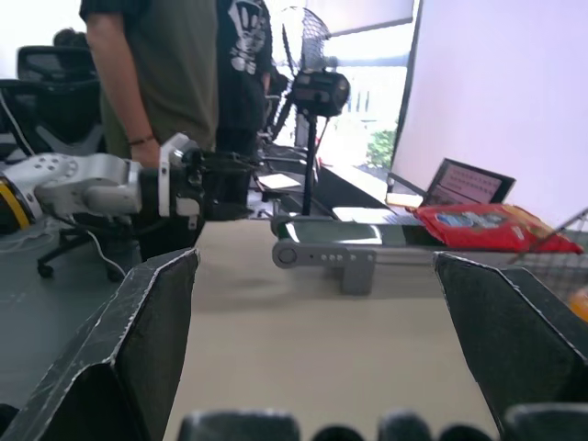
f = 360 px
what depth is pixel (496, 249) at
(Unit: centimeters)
roughly 46.4 cm
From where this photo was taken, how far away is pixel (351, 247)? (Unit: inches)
roughly 17.5 in
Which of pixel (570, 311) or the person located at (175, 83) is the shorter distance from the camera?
pixel (570, 311)
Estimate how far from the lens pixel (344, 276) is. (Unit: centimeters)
roughly 45.9 cm
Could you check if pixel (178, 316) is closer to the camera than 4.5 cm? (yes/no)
no
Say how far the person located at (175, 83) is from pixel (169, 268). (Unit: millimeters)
roughly 917 mm
